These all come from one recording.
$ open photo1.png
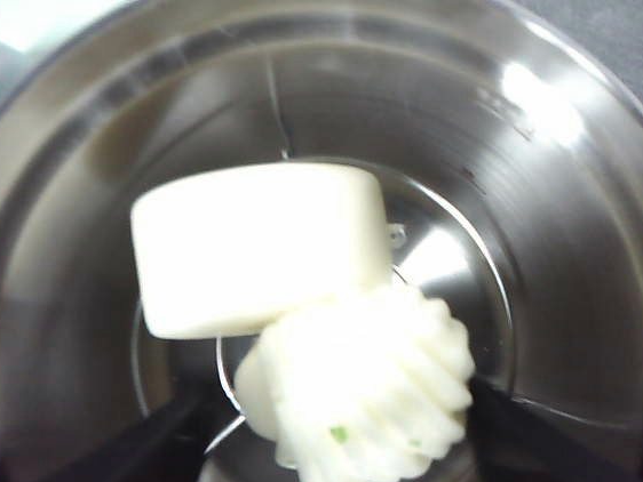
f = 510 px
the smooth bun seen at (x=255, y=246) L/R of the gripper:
left
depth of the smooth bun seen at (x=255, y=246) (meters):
0.105
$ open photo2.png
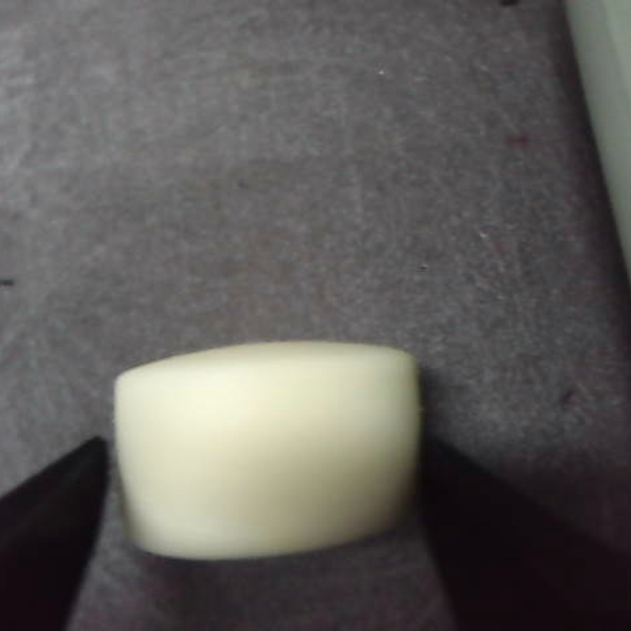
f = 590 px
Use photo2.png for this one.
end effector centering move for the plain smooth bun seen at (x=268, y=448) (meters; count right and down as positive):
0.001, -0.015
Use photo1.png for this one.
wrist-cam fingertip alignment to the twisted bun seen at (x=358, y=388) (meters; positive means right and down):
0.002, -0.017
